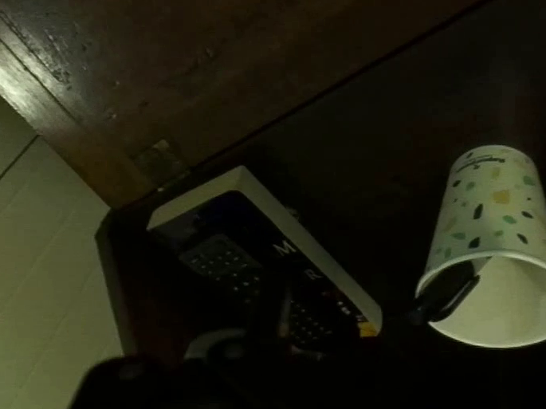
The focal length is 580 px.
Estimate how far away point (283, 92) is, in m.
0.395
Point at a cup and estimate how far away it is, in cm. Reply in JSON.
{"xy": [496, 228], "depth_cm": 32.6}
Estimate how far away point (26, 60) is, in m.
0.423
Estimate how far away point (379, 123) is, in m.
0.398
